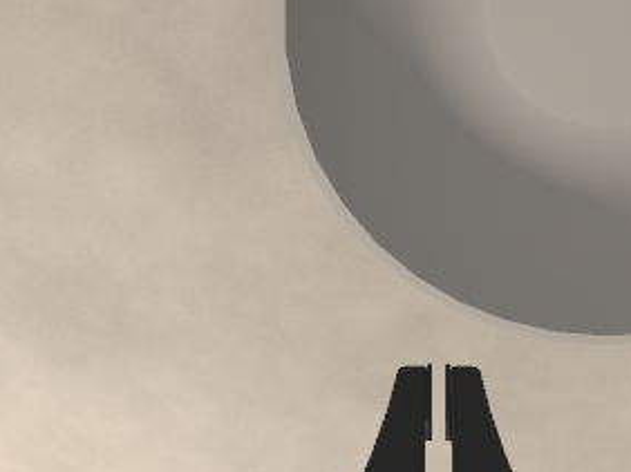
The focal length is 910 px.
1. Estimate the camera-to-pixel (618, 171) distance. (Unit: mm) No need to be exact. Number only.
245
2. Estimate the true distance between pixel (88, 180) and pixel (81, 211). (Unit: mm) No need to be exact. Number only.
12
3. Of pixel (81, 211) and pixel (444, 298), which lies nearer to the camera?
pixel (444, 298)
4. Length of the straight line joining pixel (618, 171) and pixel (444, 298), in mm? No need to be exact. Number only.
62
